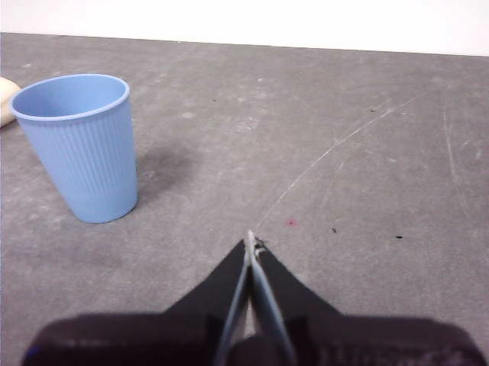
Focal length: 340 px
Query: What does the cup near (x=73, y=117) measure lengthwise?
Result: 120mm
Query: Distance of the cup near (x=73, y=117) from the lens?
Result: 229mm
